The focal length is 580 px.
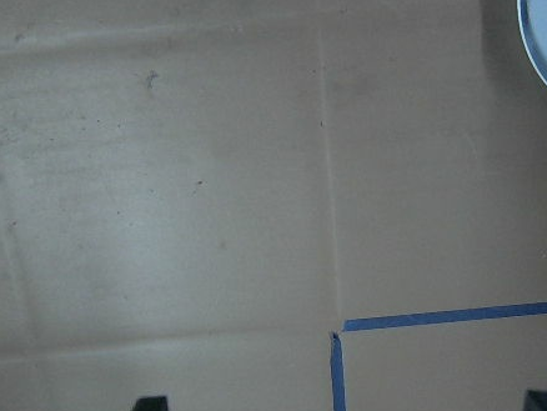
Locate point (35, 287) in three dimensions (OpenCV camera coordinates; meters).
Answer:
(-0.186, 0.065, 0.464)

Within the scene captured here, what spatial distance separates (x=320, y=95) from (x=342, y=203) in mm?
83

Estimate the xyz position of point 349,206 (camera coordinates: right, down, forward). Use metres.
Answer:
(0.058, 0.001, 0.438)

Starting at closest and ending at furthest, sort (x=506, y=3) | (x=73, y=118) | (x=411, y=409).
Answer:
(x=506, y=3), (x=73, y=118), (x=411, y=409)

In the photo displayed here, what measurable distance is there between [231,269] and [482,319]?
0.678ft

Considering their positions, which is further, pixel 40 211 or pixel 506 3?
pixel 40 211

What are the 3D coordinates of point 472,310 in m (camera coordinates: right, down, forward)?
(0.161, 0.085, 0.460)

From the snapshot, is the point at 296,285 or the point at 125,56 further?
the point at 296,285

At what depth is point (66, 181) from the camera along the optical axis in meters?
0.44

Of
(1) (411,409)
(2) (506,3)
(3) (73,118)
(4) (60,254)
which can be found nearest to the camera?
(2) (506,3)

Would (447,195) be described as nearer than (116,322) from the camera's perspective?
Yes

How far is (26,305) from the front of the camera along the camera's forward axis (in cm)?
46.9

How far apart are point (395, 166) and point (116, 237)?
0.719 feet

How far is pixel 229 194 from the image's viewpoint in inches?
17.26

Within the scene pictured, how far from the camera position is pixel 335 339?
470 mm

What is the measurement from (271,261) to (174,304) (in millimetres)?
86

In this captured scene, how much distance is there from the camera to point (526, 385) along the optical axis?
0.48 m

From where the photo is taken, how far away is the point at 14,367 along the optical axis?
48.5 cm

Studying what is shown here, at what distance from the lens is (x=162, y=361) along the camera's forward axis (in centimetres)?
48.1

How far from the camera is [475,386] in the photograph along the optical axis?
0.48m

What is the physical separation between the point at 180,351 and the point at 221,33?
0.25 m

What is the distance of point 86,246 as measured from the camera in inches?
17.86

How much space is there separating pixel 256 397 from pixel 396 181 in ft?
0.71
